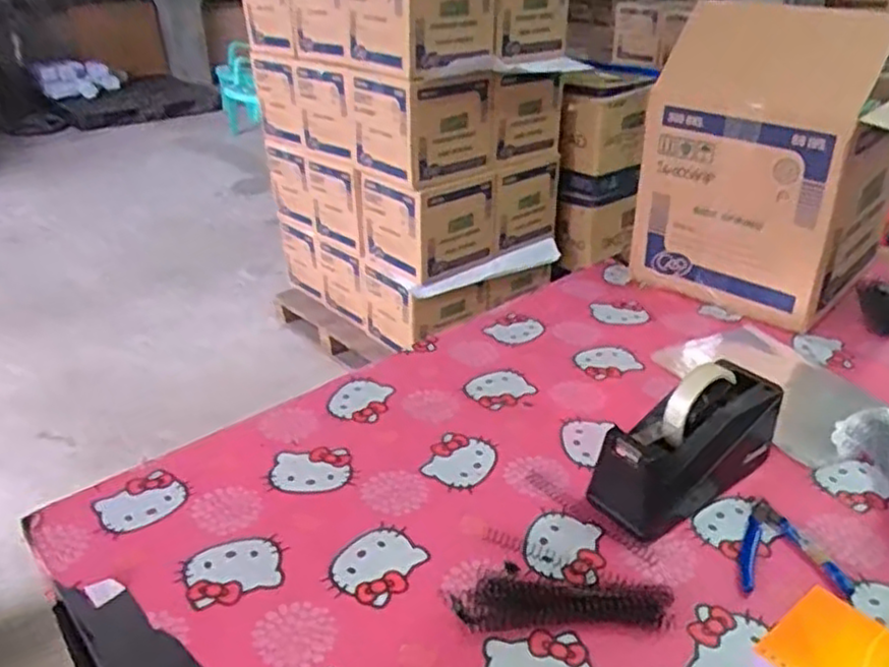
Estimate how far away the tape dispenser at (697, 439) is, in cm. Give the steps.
Opposite edges: (597, 510), (777, 385)
Real size parallel to the image plane ≈ 20.8 cm
Apparent size = sqrt((777 - 597)^2 + (510 - 385)^2) = 219 px
Focal length ≈ 730 px
Distance = focal length * real size / apparent size = 730 * 20.8 / 219 = 69.3 cm
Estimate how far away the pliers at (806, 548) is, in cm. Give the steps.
Opposite edges: (740, 580), (853, 581)
Real size parallel to the image plane ≈ 10.0 cm
Apparent size = sqrt((853 - 740)^2 + (581 - 580)^2) = 113 px
Distance = focal length * real size / apparent size = 730 * 10.0 / 113 = 64.6 cm
